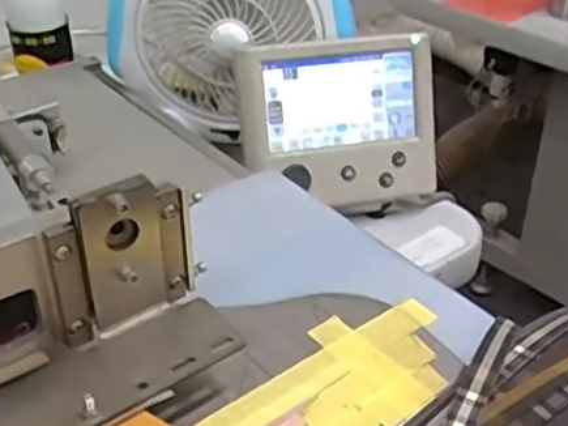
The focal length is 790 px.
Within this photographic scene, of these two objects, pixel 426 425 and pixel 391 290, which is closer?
pixel 426 425

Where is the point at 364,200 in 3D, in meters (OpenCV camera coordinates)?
(0.083, -0.013, 0.805)

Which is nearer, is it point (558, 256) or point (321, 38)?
point (321, 38)

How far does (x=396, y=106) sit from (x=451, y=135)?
1237 mm

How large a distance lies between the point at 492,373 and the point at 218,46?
0.48 meters

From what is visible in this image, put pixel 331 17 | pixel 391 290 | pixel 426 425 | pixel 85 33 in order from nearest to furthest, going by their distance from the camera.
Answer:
pixel 426 425 < pixel 391 290 < pixel 331 17 < pixel 85 33

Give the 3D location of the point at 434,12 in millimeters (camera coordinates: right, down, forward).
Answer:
(277, -369, 1440)

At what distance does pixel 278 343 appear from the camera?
1.612 ft

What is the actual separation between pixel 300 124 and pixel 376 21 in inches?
78.59

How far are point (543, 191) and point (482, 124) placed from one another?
24.5 cm

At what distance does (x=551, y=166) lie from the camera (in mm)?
1587

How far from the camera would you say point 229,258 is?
60.2 cm

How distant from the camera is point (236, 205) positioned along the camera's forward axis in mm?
621

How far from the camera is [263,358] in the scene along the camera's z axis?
0.48 m

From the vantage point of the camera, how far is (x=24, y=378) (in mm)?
430

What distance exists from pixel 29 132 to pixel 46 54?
0.980ft

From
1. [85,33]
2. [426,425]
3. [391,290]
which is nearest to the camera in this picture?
[426,425]

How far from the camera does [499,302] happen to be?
1854 millimetres

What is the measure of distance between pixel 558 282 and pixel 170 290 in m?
1.47

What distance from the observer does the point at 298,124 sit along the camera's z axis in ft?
2.54

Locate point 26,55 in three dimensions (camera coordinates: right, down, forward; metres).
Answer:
(-0.282, -0.173, 0.870)

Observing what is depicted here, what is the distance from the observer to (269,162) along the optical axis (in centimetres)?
77.6

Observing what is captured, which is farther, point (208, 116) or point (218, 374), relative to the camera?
point (208, 116)
